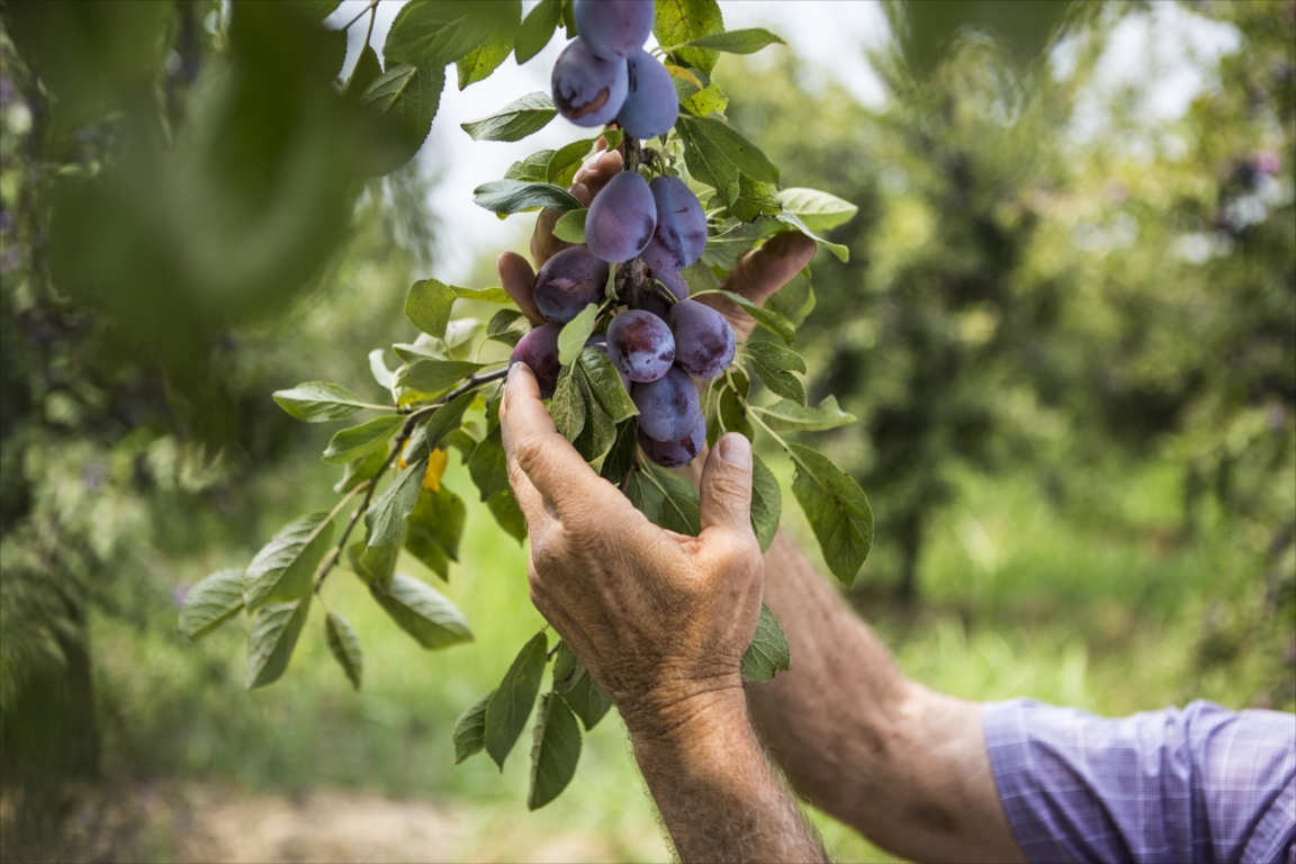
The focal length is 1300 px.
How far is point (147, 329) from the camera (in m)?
0.36
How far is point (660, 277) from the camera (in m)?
0.66
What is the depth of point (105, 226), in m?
0.37
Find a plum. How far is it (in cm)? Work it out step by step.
Position in the image: (675, 225)
Opposite edges: (675, 271), (676, 178)
Span in the image = sqrt((676 - 675)**2 + (271 - 178)**2) = 93 px
Actual span ~ 4.6 cm
Distance from the camera = focal length * actual span / span in the image = 1300 * 4.6 / 93 = 64.3 cm
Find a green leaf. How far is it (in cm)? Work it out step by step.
Position in the image: (514, 699)
Opposite edges: (492, 758), (542, 631)
Span in the image = sqrt((542 - 492)**2 + (758 - 631)**2) = 136 px
Actual span ~ 7.8 cm
Distance from the camera = focal length * actual span / span in the image = 1300 * 7.8 / 136 = 74.6 cm
